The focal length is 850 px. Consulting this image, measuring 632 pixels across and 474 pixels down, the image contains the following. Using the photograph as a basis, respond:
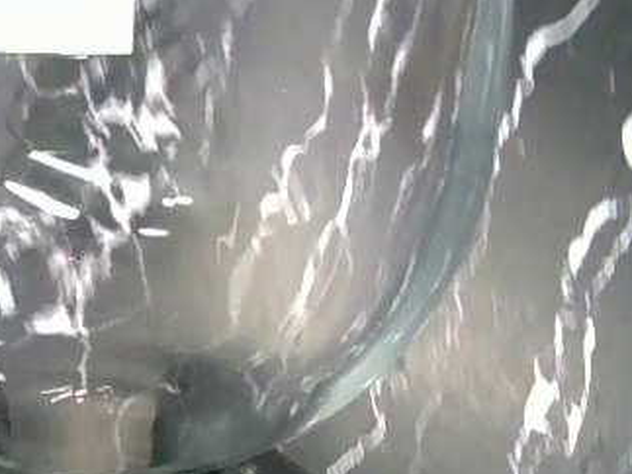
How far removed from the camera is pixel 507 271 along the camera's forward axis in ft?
1.02

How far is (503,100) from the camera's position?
1.048ft

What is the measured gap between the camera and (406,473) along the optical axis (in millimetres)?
298

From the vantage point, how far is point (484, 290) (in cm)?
30.9

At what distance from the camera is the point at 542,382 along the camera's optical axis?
0.31 metres

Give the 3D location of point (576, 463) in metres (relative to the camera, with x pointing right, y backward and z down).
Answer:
(0.085, -0.303, 0.076)

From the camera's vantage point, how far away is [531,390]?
0.31 metres

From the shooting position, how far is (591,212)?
1.038ft

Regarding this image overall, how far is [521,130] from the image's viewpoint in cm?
31.9

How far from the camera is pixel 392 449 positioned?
0.30 metres
